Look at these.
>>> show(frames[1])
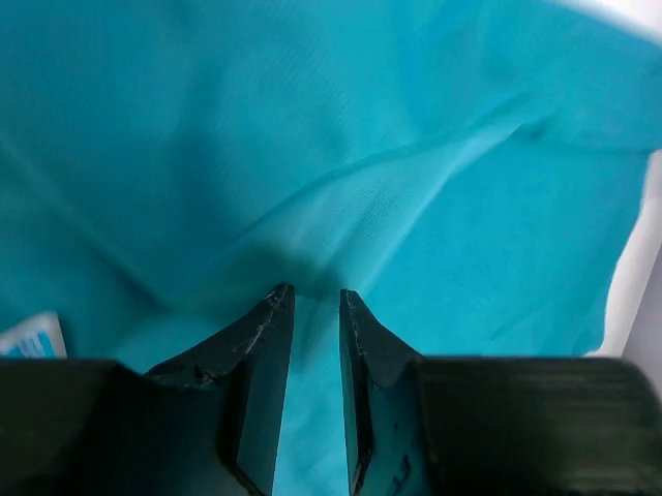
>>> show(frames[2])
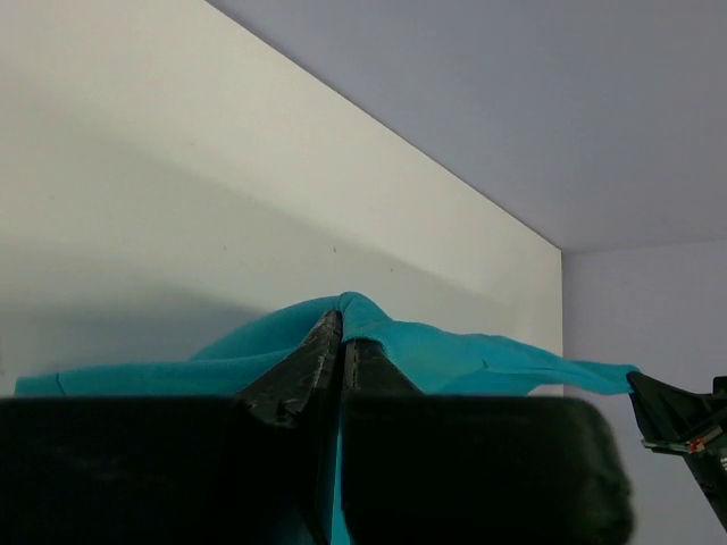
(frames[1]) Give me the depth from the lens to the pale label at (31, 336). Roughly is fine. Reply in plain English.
4 in, roughly.
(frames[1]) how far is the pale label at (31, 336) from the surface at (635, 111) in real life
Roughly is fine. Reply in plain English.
About 19 in apart.
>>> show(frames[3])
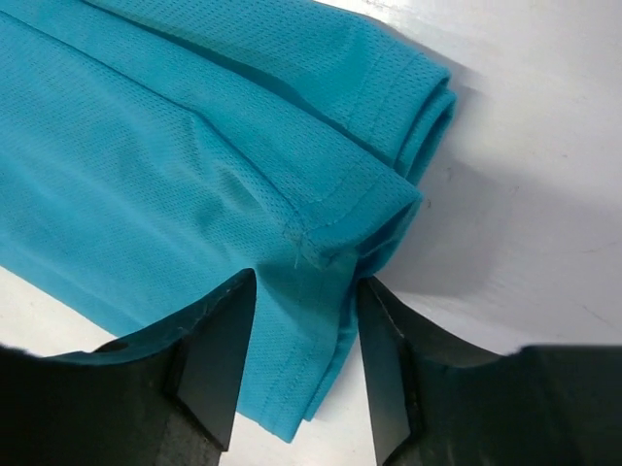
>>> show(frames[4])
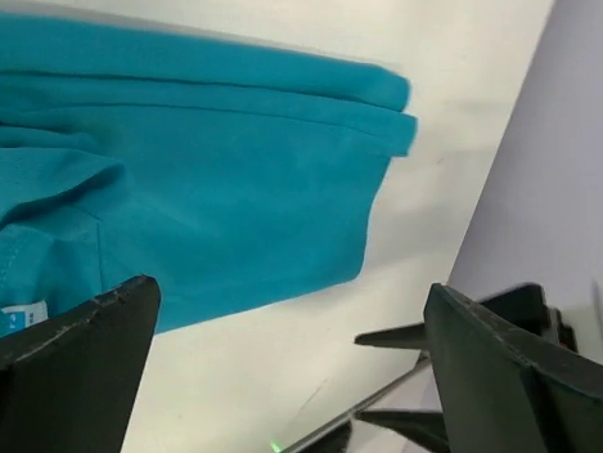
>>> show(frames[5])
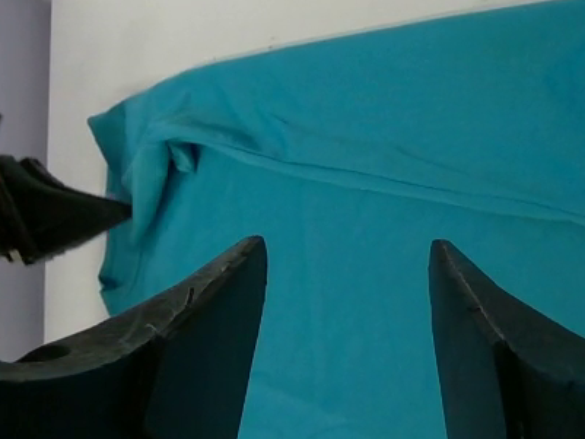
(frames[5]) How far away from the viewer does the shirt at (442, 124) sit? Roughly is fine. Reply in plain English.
The depth is 11 in.
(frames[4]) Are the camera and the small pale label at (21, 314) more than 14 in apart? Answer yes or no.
No.
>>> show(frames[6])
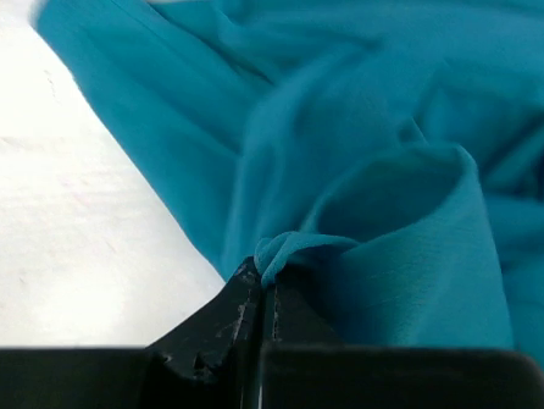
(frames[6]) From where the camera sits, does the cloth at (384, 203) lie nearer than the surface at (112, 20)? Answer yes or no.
Yes.
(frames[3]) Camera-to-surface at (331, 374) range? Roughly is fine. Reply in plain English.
Close to 6 in.
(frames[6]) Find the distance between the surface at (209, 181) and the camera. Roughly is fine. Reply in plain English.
The camera is 8 in from the surface at (209, 181).
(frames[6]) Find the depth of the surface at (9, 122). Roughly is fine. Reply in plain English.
I'd say 8 in.
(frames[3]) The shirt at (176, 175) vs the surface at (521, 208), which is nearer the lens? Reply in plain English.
That would be the surface at (521, 208).
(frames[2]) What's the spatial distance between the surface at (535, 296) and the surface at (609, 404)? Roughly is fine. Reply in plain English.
Around 10 in.
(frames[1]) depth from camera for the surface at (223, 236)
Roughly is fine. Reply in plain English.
The surface at (223, 236) sits about 6 in away.
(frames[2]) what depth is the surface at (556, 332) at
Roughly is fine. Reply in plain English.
The surface at (556, 332) sits about 32 in away.
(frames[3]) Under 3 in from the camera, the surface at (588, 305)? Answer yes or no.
No.
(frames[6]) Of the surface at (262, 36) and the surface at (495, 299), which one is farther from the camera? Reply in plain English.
That's the surface at (262, 36).
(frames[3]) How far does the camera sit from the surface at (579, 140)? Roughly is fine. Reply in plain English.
Around 4 in.
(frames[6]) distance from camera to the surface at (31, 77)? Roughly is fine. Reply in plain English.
8 in or so.
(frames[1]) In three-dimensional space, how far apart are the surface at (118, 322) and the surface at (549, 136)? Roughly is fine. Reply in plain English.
About 11 in apart.
